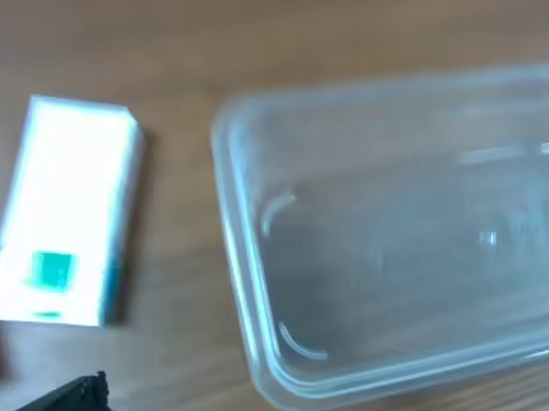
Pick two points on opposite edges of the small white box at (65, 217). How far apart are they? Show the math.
Real span ≈ 12.2 cm
Endpoints: (43, 322), (91, 103)
Apparent span = √((91 − 43)² + (322 − 103)²) = 224 px
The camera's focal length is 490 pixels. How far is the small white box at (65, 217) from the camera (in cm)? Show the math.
Depth = focal length × real span ÷ apparent span = 490 × 12.2 ÷ 224 = 26.7 cm
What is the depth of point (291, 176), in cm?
31.1
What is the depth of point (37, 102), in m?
0.296
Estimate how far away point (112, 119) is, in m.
0.276
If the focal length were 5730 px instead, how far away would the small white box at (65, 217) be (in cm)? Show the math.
Depth = focal length × real span ÷ apparent span = 5730 × 12.2 ÷ 224 = 312.1 cm
